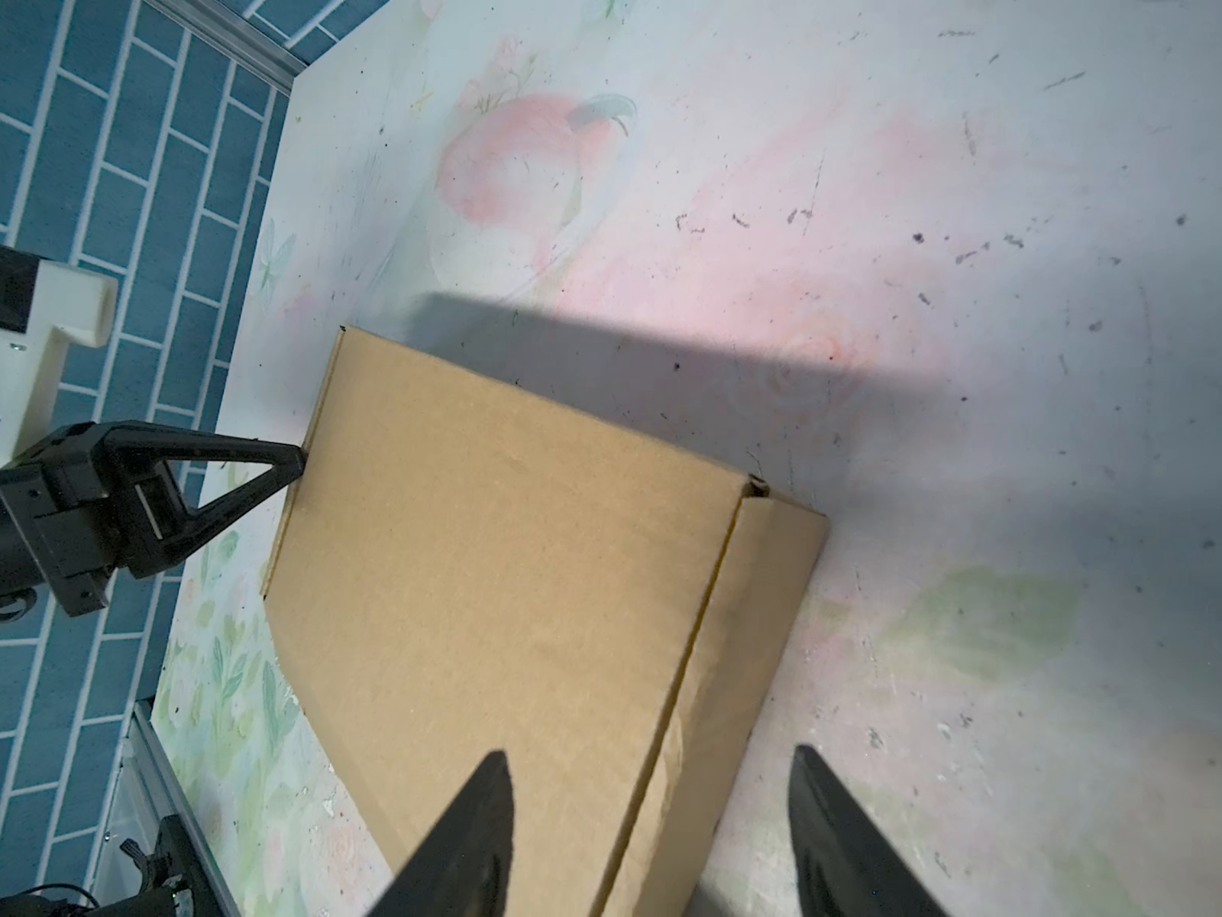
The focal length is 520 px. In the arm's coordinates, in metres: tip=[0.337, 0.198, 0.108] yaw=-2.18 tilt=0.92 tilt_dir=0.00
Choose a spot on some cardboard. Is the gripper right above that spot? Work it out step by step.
Cardboard: at (535, 584)
Where the gripper would land: (811, 705)
Offset right in the picture ≈ -0.068 m
Offset up in the picture ≈ 0.037 m
Picture right, in the arm's axes = (cos(yaw), sin(yaw)) = (cos(-2.18), sin(-2.18)) = (-0.572, -0.820)
Picture up, in the arm's axes = (-sin(yaw), cos(yaw)) = (0.820, -0.572)
Move = offset right × picture right + offset up × picture up = -0.068 × (-0.572, -0.820) + 0.037 × (0.820, -0.572) = (0.069, 0.035) m
New position = tip + move = (0.337, 0.198) + (0.069, 0.035) = (0.406, 0.233) m
Distance to move = √(0.069² + 0.035²) = 0.077 m
Lined up (within 0.02 m)? 0.077 ≥ 0.02, so no
